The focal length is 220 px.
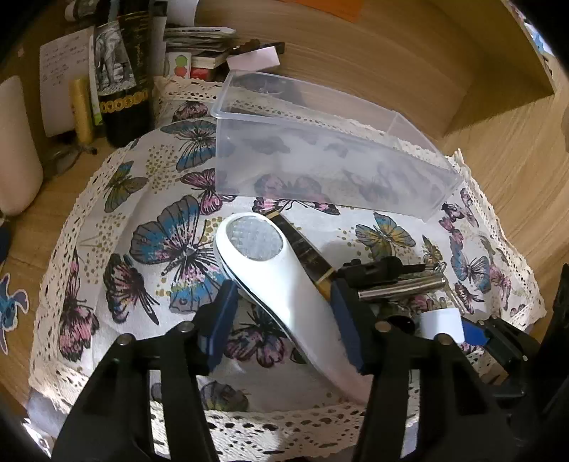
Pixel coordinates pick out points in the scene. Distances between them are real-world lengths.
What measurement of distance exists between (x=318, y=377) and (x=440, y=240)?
0.22 meters

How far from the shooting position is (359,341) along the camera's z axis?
0.231 ft

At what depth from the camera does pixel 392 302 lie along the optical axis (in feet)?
0.49

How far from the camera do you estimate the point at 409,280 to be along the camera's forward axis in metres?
0.15

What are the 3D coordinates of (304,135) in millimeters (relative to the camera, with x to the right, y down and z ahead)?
(13, -63, 136)

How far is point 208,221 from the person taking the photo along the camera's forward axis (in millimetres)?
155

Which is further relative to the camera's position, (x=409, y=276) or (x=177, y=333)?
(x=409, y=276)

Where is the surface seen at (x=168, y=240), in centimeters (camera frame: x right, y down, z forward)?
(-8.1, 0.7, 13.6)

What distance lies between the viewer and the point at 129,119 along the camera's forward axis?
0.581 feet

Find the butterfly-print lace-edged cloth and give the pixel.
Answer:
(117,256)

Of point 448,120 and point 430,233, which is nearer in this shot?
point 430,233

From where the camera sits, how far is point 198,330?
0.238ft

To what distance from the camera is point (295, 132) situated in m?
0.13

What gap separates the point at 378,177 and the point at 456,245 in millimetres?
169

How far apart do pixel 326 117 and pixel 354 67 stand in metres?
0.14

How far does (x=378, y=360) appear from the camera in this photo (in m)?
0.06

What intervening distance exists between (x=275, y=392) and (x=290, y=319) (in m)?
0.05

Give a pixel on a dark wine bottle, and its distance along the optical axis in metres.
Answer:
(124,82), 0.139 metres

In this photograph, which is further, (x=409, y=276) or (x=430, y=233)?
(x=430, y=233)
